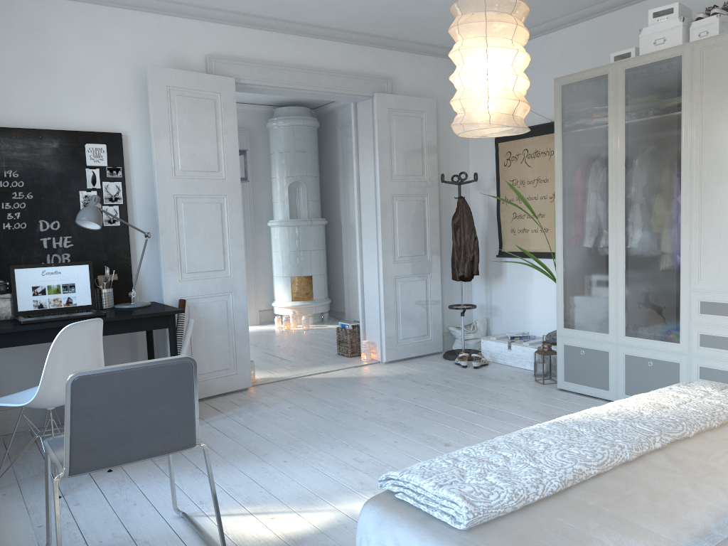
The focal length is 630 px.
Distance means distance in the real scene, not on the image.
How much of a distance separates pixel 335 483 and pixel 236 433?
103 centimetres

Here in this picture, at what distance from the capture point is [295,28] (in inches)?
194

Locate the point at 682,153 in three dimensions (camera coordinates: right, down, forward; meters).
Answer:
(1.83, -0.75, 3.62)

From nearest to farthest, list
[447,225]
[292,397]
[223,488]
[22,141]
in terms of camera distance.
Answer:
1. [223,488]
2. [22,141]
3. [292,397]
4. [447,225]

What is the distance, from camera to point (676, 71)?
21.2 feet

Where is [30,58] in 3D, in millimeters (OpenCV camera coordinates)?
(-2100, -1424, 3974)

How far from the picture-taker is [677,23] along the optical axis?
147 inches

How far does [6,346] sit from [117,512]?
3.94ft

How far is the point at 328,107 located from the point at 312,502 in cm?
626

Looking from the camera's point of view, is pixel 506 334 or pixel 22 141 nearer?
pixel 22 141

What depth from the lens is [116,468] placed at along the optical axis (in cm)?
331

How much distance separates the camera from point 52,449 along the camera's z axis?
231 cm

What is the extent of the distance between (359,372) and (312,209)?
10.5ft

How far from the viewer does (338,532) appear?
8.30 feet

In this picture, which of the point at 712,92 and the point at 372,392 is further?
the point at 372,392

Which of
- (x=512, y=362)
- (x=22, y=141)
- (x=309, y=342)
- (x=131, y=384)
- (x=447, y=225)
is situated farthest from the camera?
(x=309, y=342)

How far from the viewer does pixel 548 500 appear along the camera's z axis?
150 centimetres

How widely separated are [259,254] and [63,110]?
13.9ft

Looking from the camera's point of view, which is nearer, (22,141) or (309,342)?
(22,141)

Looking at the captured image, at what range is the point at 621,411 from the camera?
197cm

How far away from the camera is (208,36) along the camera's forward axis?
15.1 feet

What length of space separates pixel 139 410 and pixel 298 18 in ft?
11.9

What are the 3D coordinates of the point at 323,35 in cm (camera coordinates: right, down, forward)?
(-32, -201, 508)
